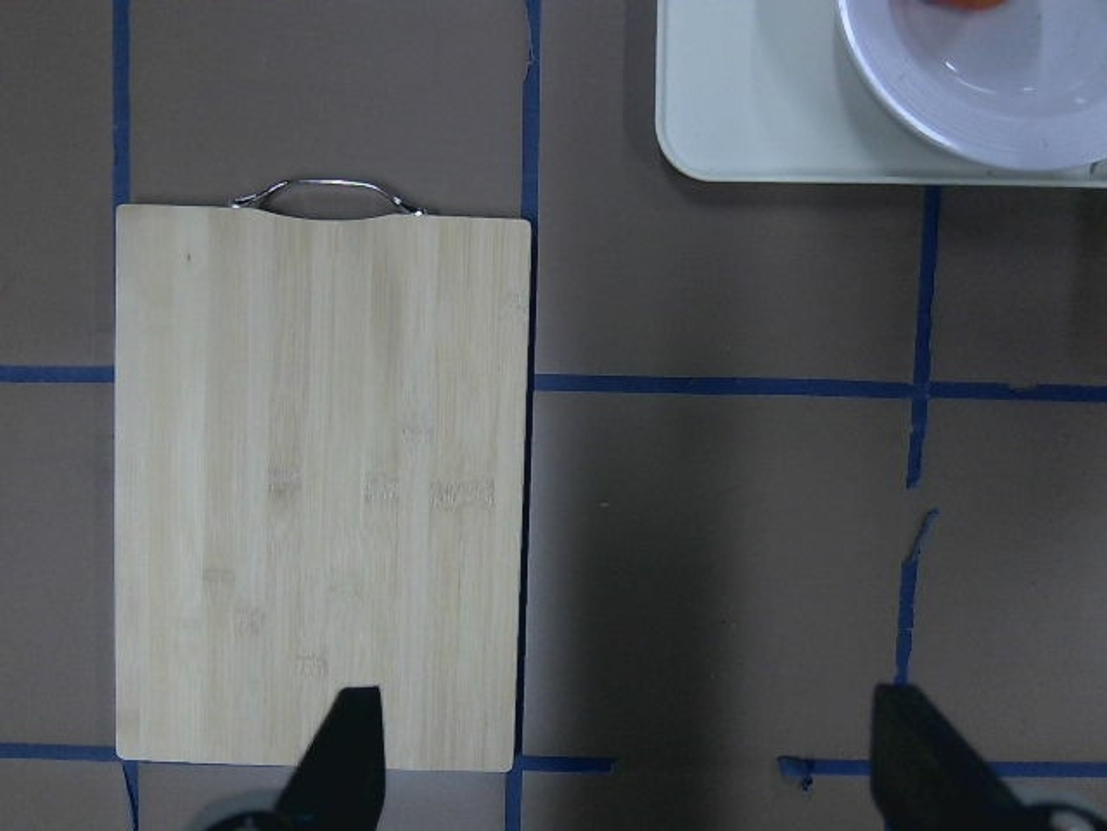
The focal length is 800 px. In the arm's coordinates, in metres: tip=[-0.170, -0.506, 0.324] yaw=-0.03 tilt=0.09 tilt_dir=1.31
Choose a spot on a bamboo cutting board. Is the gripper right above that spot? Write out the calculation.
Bamboo cutting board: at (320, 376)
Where the gripper would land: (572, 498)
Error right in the picture ≈ -0.145 m
Error up in the picture ≈ 0.076 m
Picture right, in the arm's axes = (cos(yaw), sin(yaw)) = (cos(-0.03), sin(-0.03)) = (1.000, -0.030)
Picture up, in the arm's axes = (-sin(yaw), cos(yaw)) = (0.030, 1.000)
Move = error right × picture right + error up × picture up = -0.145 × (1.000, -0.030) + 0.076 × (0.030, 1.000) = (-0.143, 0.080) m
Target = tip + move = (-0.170, -0.506) + (-0.143, 0.080) = (-0.313, -0.426) m
Length of the move = √((-0.143)² + 0.080²) = 0.164 m
Lined up (within 0.02 m)? 0.164 ≥ 0.02, so no
